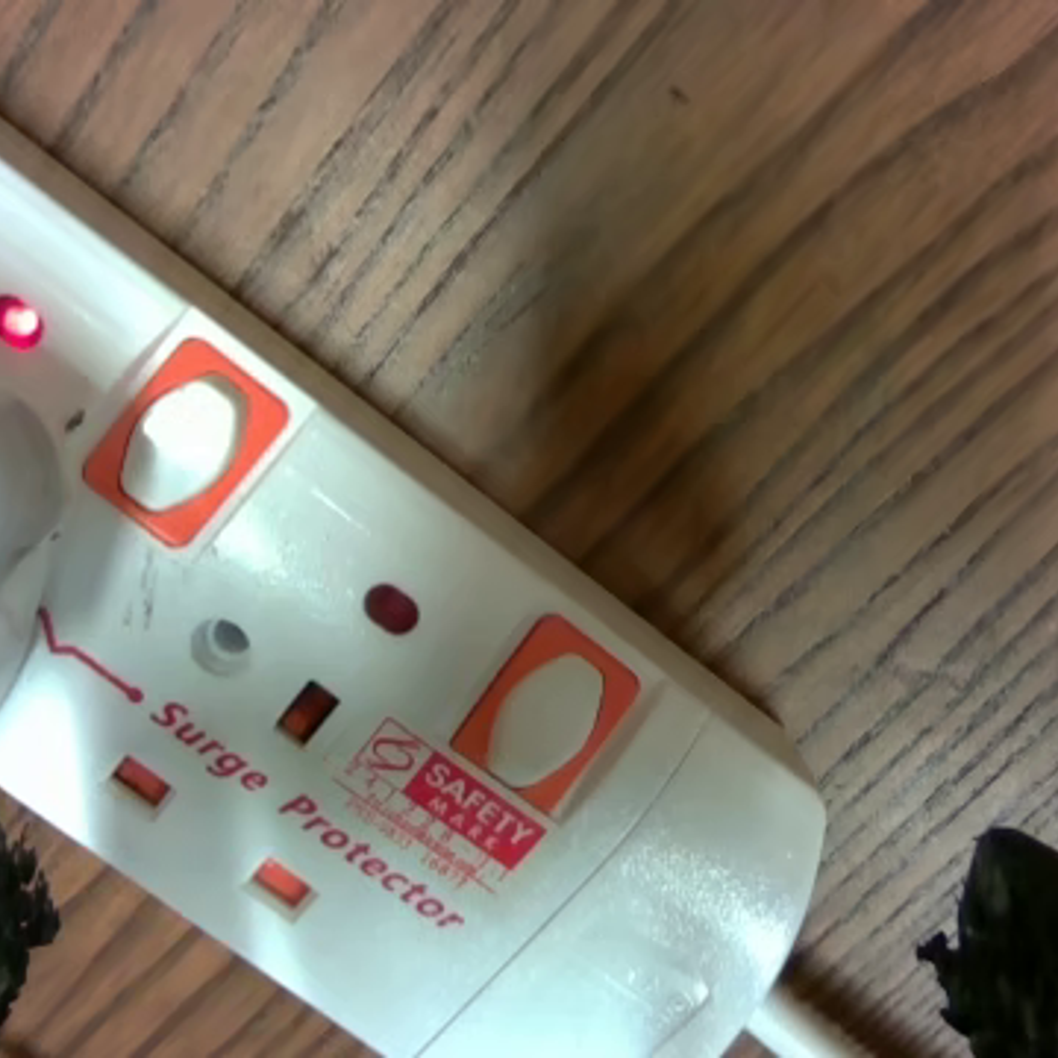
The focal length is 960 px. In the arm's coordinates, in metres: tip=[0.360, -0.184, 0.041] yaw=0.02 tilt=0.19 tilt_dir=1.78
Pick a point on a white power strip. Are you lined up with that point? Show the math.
White power strip: at (345, 718)
Where the gripper would land: (509, 762)
Gap right in the picture ≈ -0.020 m
Gap up in the picture ≈ 0.005 m
Picture right, in the arm's axes = (cos(yaw), sin(yaw)) = (cos(0.02), sin(0.02)) = (1.000, 0.020)
Picture up, in the arm's axes = (-sin(yaw), cos(yaw)) = (-0.020, 1.000)
Move = gap right * picture right + gap up * picture up = -0.020 * (1.000, 0.020) + 0.005 * (-0.020, 1.000) = (-0.020, 0.005) m
Target = tip + move = (0.360, -0.184) + (-0.020, 0.005) = (0.340, -0.179) m
Length of the move = sqrt((-0.020)^2 + 0.005^2) = 0.021 m
Lined up (within 0.02 m)? 0.021 >= 0.02, so no
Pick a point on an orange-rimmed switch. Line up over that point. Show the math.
Orange-rimmed switch: at (548, 715)
Where the gripper would land: (509, 762)
Gap right in the picture ≈ 0.005 m
Gap up in the picture ≈ 0.006 m
Picture right, in the arm's axes = (cos(yaw), sin(yaw)) = (cos(0.02), sin(0.02)) = (1.000, 0.020)
Picture up, in the arm's axes = (-sin(yaw), cos(yaw)) = (-0.020, 1.000)
Move = gap right * picture right + gap up * picture up = 0.005 * (1.000, 0.020) + 0.006 * (-0.020, 1.000) = (0.005, 0.006) m
Target = tip + move = (0.360, -0.184) + (0.005, 0.006) = (0.365, -0.178) m
Length of the move = sqrt(0.005^2 + 0.006^2) = 0.008 m
Lined up before the move (within 0.02 m)? 0.008 < 0.02, so yes
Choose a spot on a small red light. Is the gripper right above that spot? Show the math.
Small red light: at (13, 318)
Where the gripper would land: (509, 762)
Gap right in the picture ≈ -0.058 m
Gap up in the picture ≈ 0.054 m
Picture right, in the arm's axes = (cos(yaw), sin(yaw)) = (cos(0.02), sin(0.02)) = (1.000, 0.020)
Picture up, in the arm's axes = (-sin(yaw), cos(yaw)) = (-0.020, 1.000)
Move = gap right * picture right + gap up * picture up = -0.058 * (1.000, 0.020) + 0.054 * (-0.020, 1.000) = (-0.059, 0.053) m
Target = tip + move = (0.360, -0.184) + (-0.059, 0.053) = (0.301, -0.131) m
Length of the move = sqrt((-0.059)^2 + 0.053^2) = 0.079 m
Lined up (within 0.02 m)? 0.079 >= 0.02, so no
